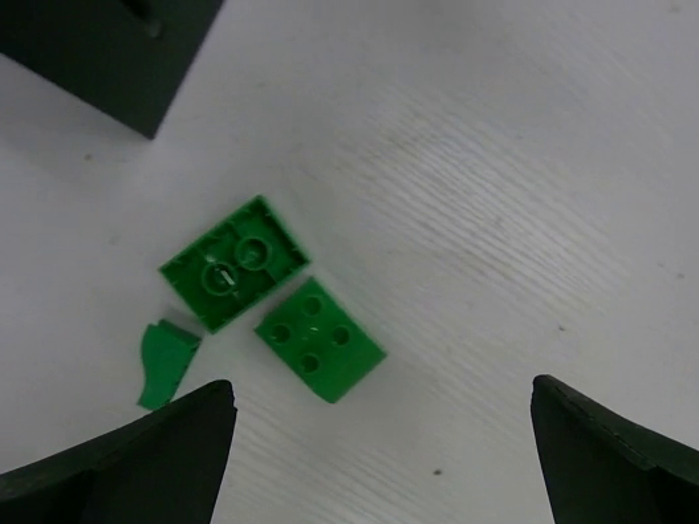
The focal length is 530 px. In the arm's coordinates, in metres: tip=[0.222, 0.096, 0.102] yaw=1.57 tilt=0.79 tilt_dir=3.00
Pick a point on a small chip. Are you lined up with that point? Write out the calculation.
Small chip: at (166, 362)
Where the gripper would land if it went straight down: (367, 355)
Offset right in the image ≈ -0.079 m
Offset up in the image ≈ -0.001 m
Image right, in the arm's axes = (cos(yaw), sin(yaw)) = (cos(1.57), sin(1.57)) = (0.001, 1.000)
Image up, in the arm's axes = (-sin(yaw), cos(yaw)) = (-1.000, 0.001)
Move = offset right * image right + offset up * image up = -0.079 * (0.001, 1.000) + (-0.001) * (-1.000, 0.001) = (0.001, -0.079) m
New position = tip + move = (0.222, 0.096) + (0.001, -0.079) = (0.223, 0.017) m
Length of the move = sqrt(0.001^2 + (-0.079)^2) = 0.079 m
Lined up (within 0.02 m)? 0.079 >= 0.02, so no
